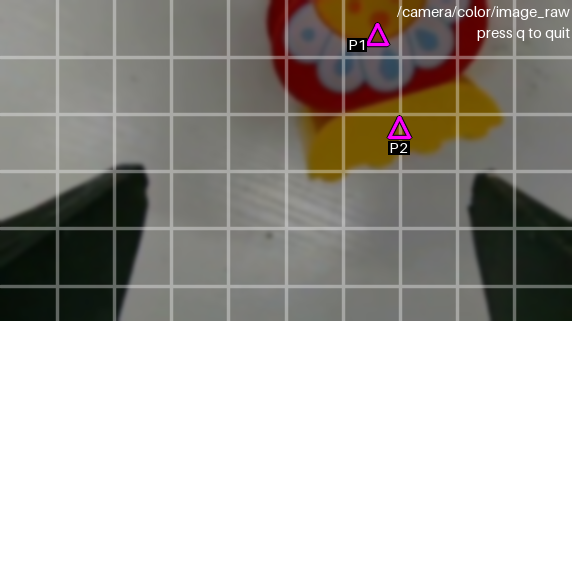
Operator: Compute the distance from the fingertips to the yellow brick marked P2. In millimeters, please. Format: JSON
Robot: {"answer_mm": 46}
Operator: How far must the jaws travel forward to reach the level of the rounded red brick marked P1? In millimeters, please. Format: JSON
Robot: {"answer_mm": 45}
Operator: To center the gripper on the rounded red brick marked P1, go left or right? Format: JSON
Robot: {"answer": "right"}
